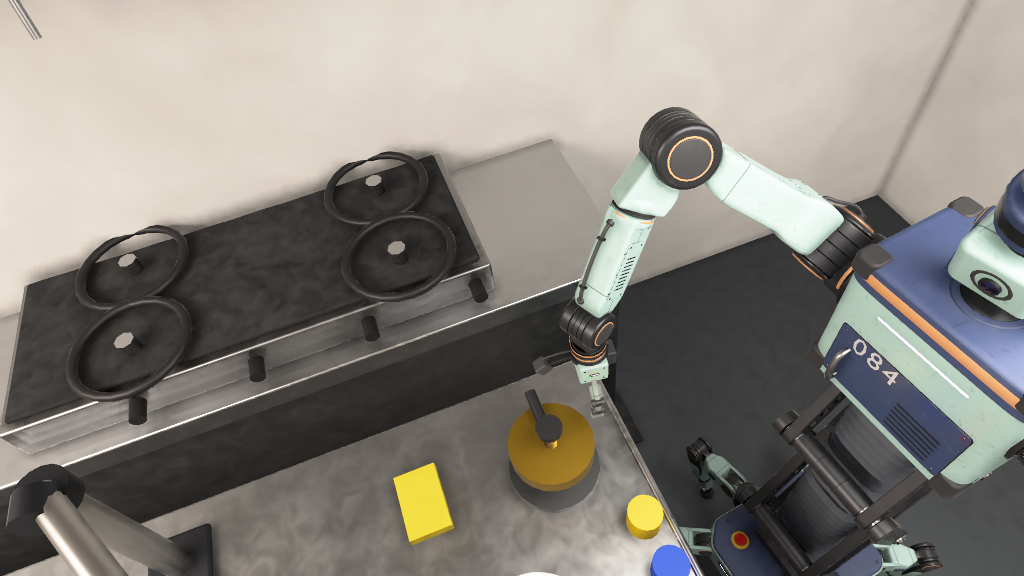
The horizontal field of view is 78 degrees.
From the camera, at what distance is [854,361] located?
3.170ft

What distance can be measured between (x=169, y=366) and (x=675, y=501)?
1.582 metres

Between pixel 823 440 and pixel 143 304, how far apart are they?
158.9 cm

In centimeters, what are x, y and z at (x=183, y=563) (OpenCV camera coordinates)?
(-65.1, 54.6, 124.5)

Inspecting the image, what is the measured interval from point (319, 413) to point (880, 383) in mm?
1281

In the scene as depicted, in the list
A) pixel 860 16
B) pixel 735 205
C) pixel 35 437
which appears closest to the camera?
pixel 735 205

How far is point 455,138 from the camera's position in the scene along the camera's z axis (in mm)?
1797

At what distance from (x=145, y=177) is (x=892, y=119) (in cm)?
258.8

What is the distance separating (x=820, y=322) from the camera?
2.462 m

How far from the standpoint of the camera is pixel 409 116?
1692 millimetres

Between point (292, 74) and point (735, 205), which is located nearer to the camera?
point (735, 205)

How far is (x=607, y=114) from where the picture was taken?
1930 millimetres

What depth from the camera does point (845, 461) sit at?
4.009 ft

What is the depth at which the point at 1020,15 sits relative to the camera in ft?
6.526

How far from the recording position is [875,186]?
2.776m

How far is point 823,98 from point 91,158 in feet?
7.382

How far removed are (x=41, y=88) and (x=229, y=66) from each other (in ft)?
1.232

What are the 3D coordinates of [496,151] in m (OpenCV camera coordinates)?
(-0.046, -0.409, 1.884)

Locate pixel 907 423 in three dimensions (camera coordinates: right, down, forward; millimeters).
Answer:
(577, 198, 918)

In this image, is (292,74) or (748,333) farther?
(748,333)

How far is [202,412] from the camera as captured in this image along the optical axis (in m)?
1.457

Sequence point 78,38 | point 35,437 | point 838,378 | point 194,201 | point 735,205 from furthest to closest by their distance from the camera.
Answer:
point 194,201
point 35,437
point 78,38
point 838,378
point 735,205

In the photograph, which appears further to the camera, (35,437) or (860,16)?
(860,16)
